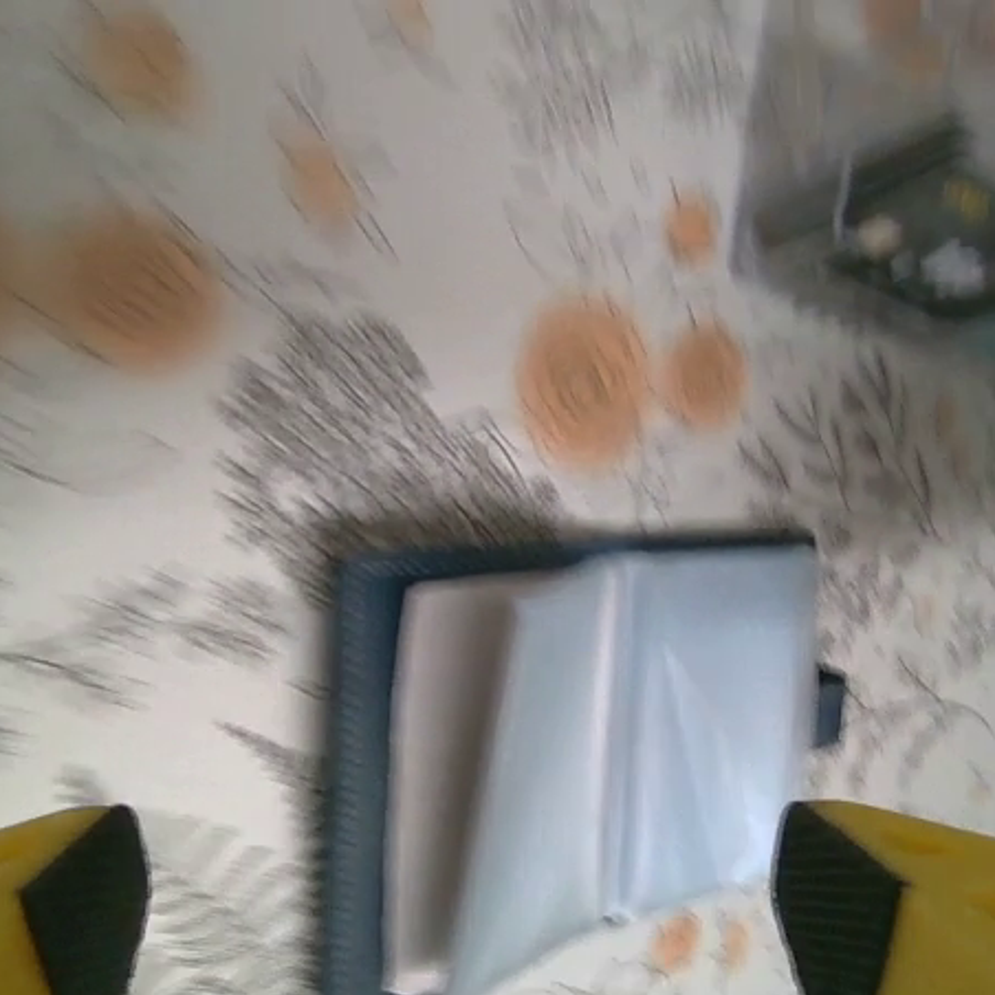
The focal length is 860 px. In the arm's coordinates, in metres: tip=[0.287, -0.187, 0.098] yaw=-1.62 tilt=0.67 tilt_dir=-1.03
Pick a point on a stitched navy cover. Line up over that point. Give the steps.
Stitched navy cover: at (375, 582)
Where the gripper would land: (211, 673)
Gap right in the picture ≈ 0.032 m
Gap up in the picture ≈ 0.016 m
Picture right, in the arm's axes = (cos(yaw), sin(yaw)) = (cos(-1.62), sin(-1.62)) = (-0.049, -0.999)
Picture up, in the arm's axes = (-sin(yaw), cos(yaw)) = (0.999, -0.049)
Move = gap right × picture right + gap up × picture up = 0.032 × (-0.049, -0.999) + 0.016 × (0.999, -0.049) = (0.014, -0.033) m
Target = tip + move = (0.287, -0.187) + (0.014, -0.033) = (0.301, -0.220) m
Length of the move = √(0.014² + (-0.033)²) = 0.036 m
Already lined up (within 0.02 m)? 0.036 ≥ 0.02, so no
